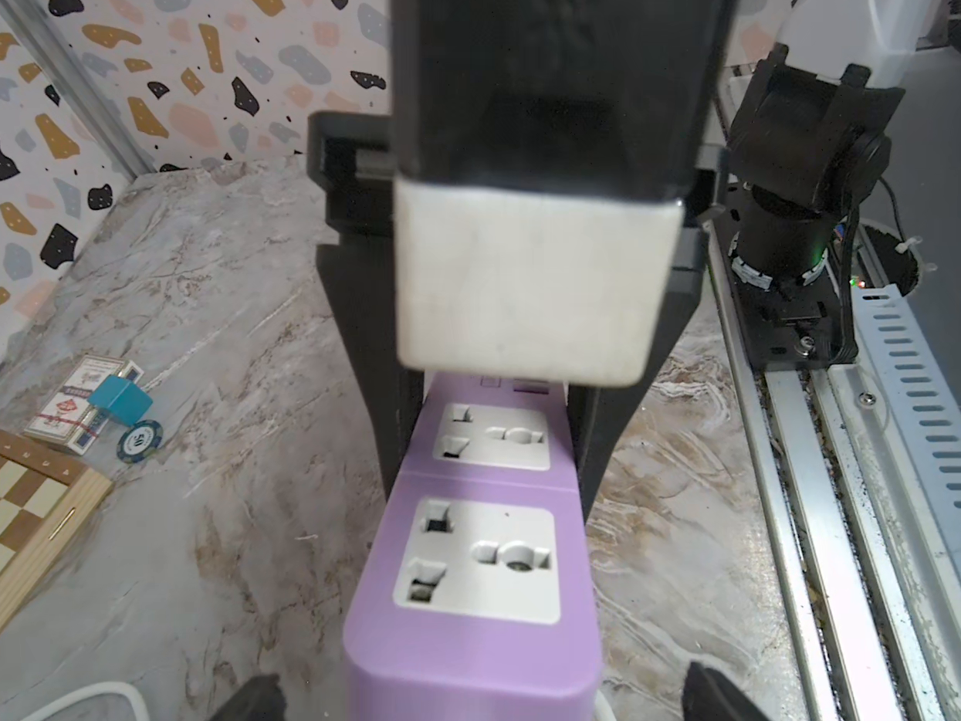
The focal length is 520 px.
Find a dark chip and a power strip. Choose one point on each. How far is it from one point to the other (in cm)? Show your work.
Dark chip: at (143, 440), depth ≈ 44.8 cm
Power strip: at (468, 676), depth ≈ 7.3 cm
Difference across the image ≈ 29.2 cm
Depth difference = 44.8 − 7.3 = 37.5 cm
Straight-line distance = √(difference across the image² + depth difference²) = √(29.2² + 37.5²) = 47.5 cm
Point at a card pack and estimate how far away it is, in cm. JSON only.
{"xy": [74, 404], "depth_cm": 46.2}
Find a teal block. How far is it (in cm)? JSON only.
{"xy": [121, 397], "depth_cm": 44.8}
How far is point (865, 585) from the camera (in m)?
0.305
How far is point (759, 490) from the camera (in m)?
0.341
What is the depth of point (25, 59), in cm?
60.2
